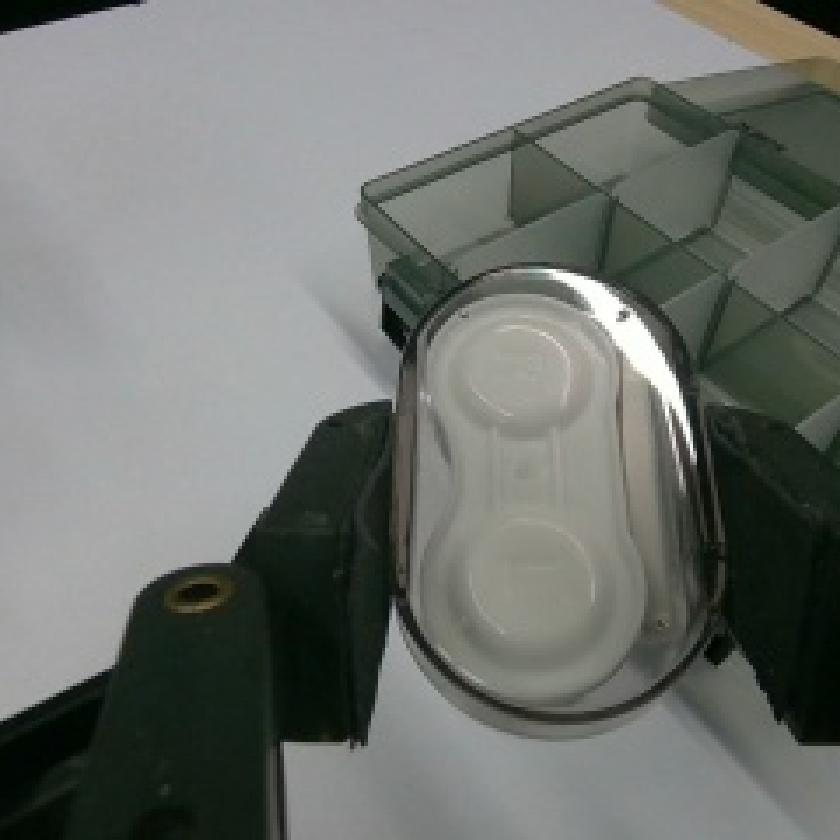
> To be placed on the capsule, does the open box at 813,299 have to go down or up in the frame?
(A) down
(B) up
A
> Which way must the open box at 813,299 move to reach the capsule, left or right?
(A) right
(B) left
B
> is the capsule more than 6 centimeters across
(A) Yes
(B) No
B
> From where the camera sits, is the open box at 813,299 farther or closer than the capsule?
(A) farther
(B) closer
A
